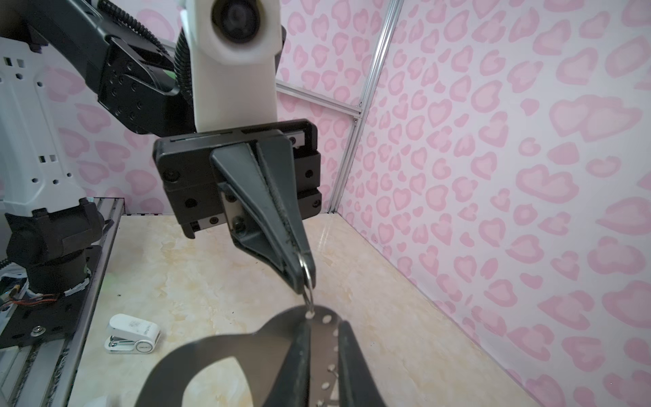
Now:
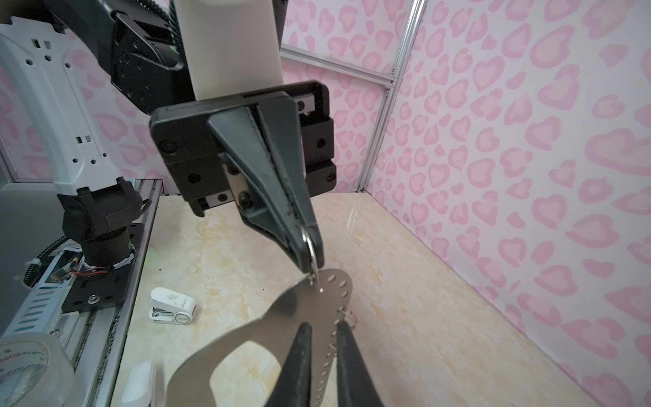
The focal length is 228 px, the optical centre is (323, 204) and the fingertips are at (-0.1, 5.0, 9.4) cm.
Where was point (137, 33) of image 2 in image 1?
[132, 57]
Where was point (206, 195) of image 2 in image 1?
[199, 219]
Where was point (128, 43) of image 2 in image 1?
[122, 65]
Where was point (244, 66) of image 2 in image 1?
[244, 103]
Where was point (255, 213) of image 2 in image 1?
[247, 237]
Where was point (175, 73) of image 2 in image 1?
[171, 98]
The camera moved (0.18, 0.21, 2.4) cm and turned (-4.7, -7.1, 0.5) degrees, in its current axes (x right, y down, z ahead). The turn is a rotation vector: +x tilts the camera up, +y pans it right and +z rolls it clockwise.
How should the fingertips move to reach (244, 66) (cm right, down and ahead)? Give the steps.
In image 1: (244, 103)
Lens distortion: small, but non-square pixels can throw off triangulation
Depth by eye ≈ 12.7 cm
Right of the camera ≈ -4.4 cm
Down from the camera ≈ -7.2 cm
From the fingertips = (right, down, depth) - fingertips = (-4.4, -7.2, 12.7) - (-0.1, 5.0, 9.4) = (-4.3, -12.2, 3.3) cm
If I closed now, would that point be between the fingertips? no
